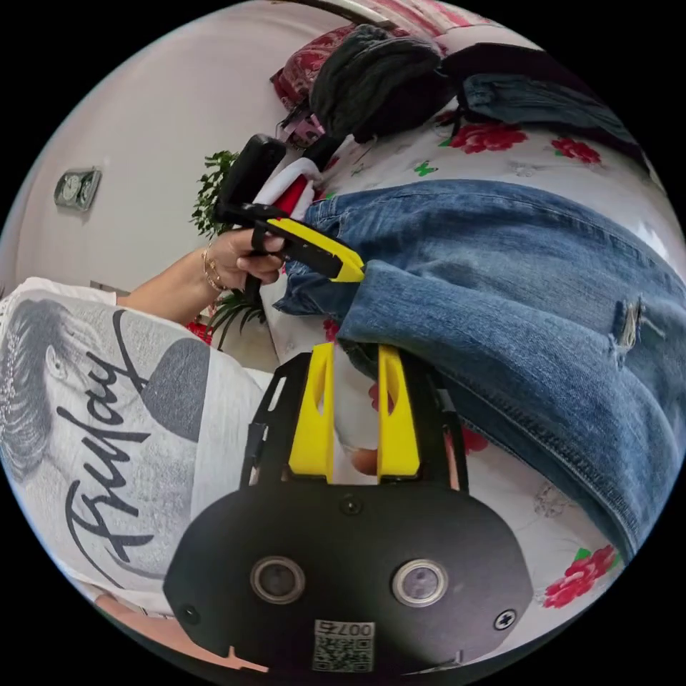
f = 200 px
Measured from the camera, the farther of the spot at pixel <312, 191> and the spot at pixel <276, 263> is the spot at pixel <312, 191>.
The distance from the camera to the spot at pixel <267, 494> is 46 mm.
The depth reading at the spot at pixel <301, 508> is 44 mm.
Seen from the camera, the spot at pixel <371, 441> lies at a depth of 193 mm.
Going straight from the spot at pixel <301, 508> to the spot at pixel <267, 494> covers 11 mm.
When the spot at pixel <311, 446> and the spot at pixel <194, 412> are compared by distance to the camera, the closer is the spot at pixel <311, 446>.
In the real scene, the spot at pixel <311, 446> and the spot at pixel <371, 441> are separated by 145 mm, point to point.
